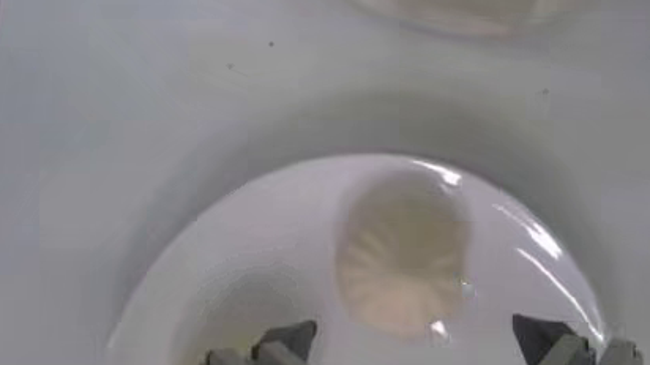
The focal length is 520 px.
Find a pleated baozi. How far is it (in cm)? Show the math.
Pixel: (403, 253)
Edges: (396, 336), (408, 174)
Span in pixels = sqrt((408 - 396)**2 + (336 - 174)**2) = 162 px
Physical span ~ 9.9 cm
Depth = focal length * physical span / span in pixels = 520 * 9.9 / 162 = 31.8 cm
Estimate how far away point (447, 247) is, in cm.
30.3
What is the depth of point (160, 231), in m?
0.319
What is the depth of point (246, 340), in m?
0.320
